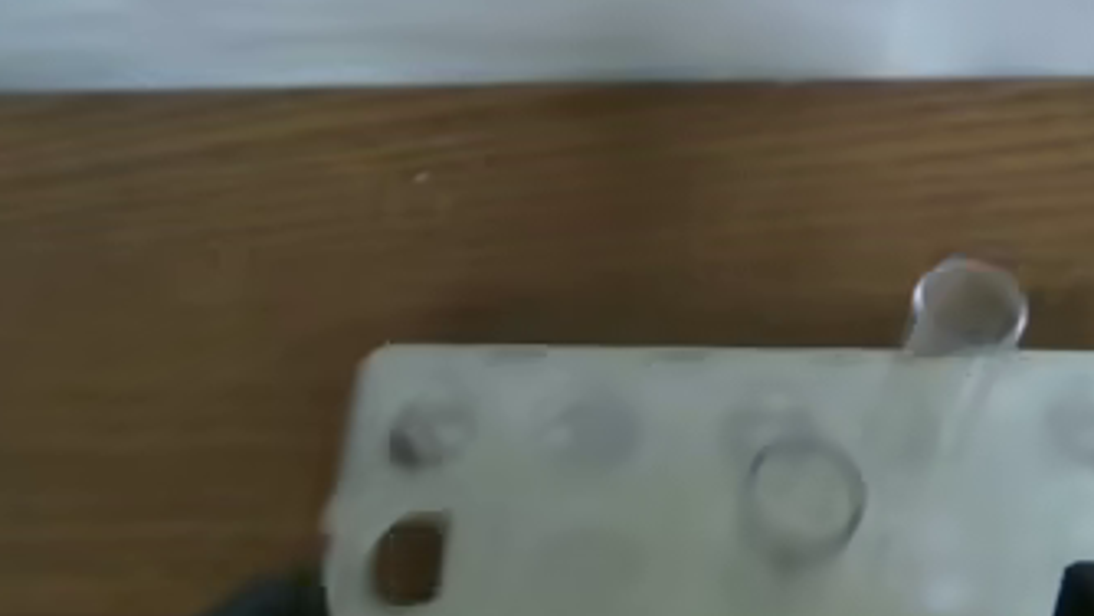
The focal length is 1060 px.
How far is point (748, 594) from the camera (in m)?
0.184
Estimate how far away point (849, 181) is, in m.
0.332
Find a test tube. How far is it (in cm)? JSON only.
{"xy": [935, 424], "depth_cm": 19.2}
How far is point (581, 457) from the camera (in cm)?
19.0
